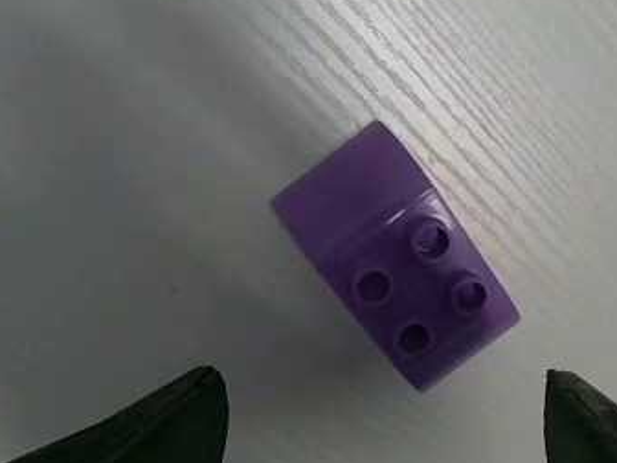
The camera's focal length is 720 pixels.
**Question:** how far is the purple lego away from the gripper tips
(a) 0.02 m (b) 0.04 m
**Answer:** b

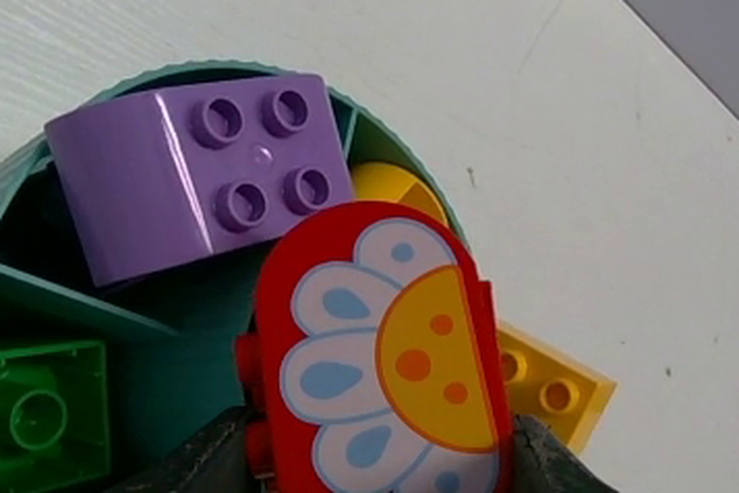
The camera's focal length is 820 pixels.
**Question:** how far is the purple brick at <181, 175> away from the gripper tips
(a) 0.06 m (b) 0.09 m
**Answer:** a

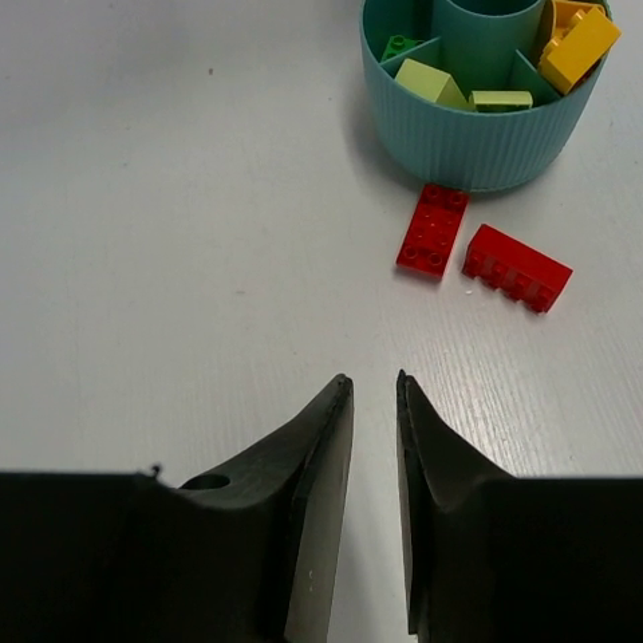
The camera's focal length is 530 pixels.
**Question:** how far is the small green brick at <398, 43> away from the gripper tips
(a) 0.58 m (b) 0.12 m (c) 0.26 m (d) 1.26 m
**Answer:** c

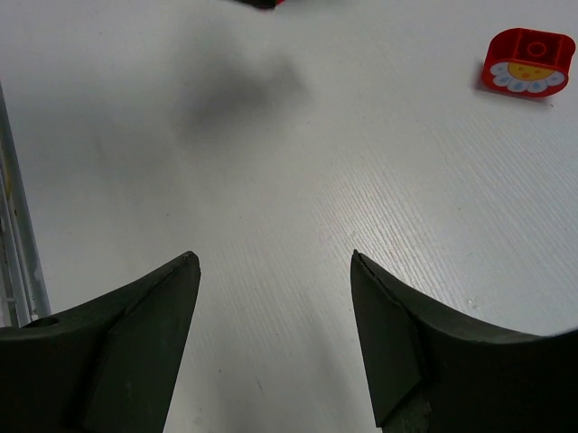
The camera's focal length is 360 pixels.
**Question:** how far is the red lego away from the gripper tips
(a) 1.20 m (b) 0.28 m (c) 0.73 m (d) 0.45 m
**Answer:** b

